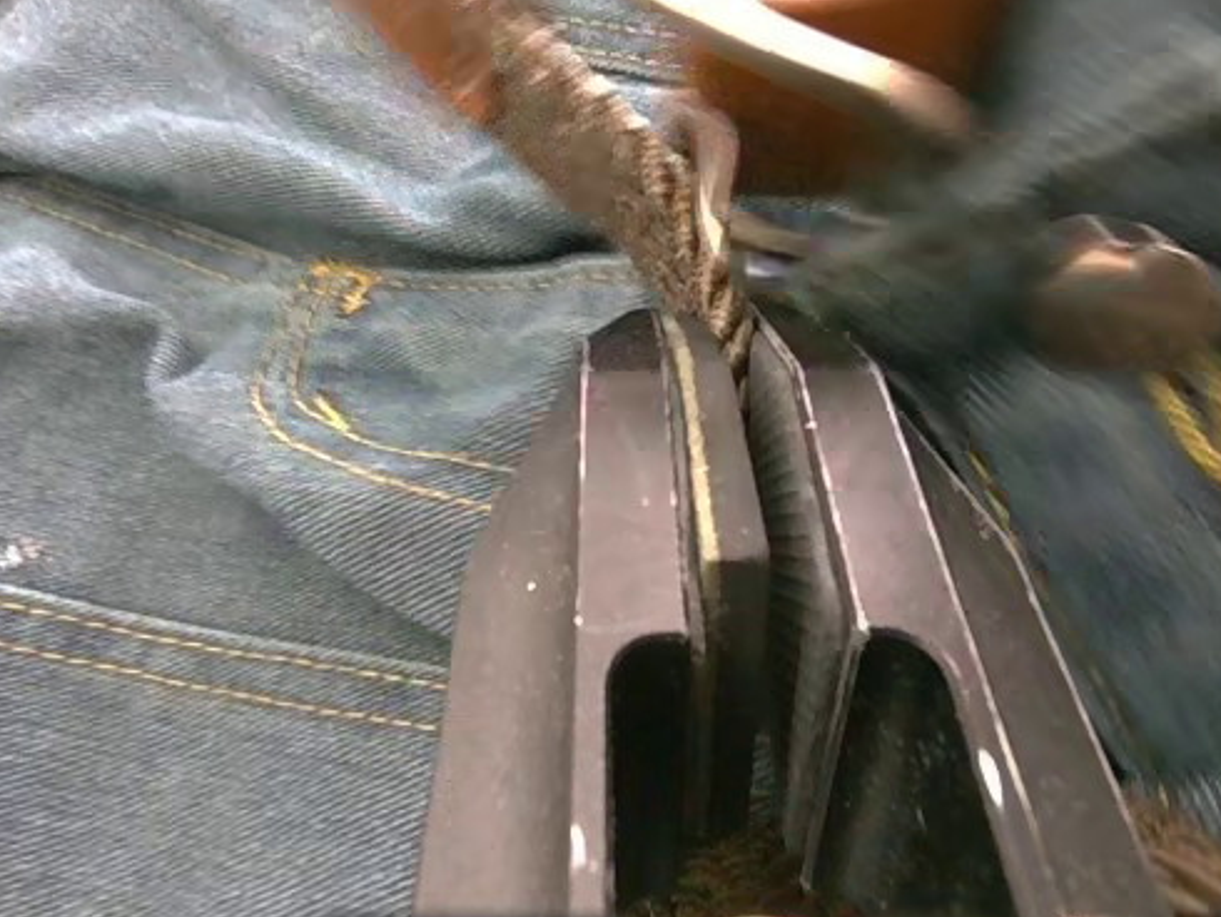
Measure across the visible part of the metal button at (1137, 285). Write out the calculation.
Real span ≈ 1.2 cm
Edges: (1128, 367), (1144, 225)
Span in pixels = √((1144 - 1128)² + (367 - 225)²) = 143 px
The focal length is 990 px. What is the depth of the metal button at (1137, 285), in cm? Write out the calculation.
Depth = focal length × real span / span in pixels = 990 × 1.2 / 143 = 8.3 cm
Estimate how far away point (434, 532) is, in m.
0.11
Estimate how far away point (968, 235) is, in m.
0.08
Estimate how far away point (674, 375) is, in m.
0.07
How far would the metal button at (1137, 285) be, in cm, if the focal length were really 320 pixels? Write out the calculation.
Depth = focal length × real span / span in pixels = 320 × 1.2 / 143 = 2.7 cm
